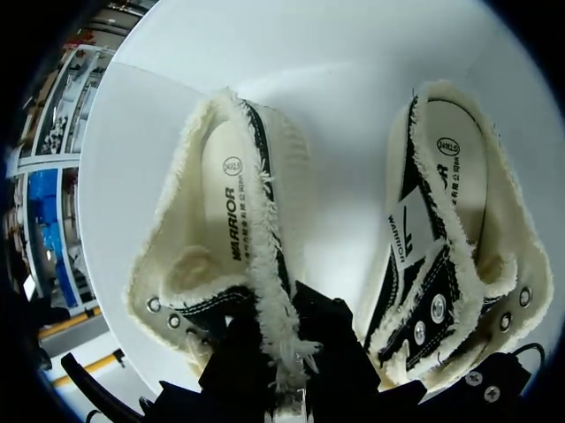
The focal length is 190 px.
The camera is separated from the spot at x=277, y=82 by 5.9 in.
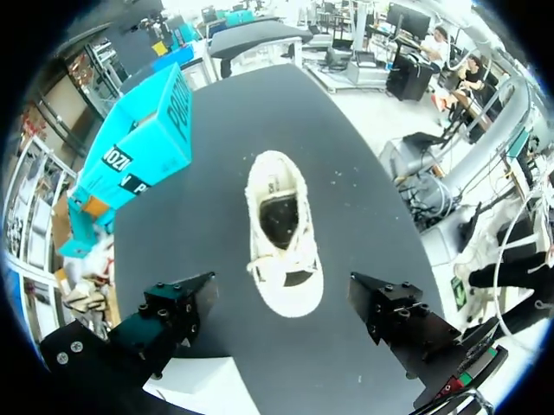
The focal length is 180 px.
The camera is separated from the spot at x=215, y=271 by 11.1 in.
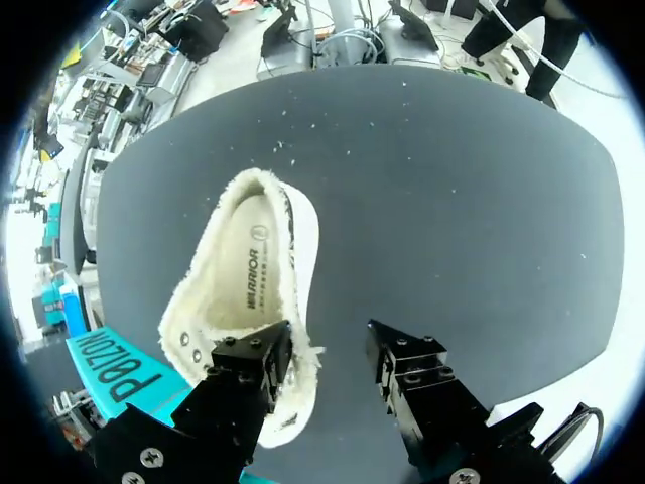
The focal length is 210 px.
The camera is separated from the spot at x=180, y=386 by 7.7 in.
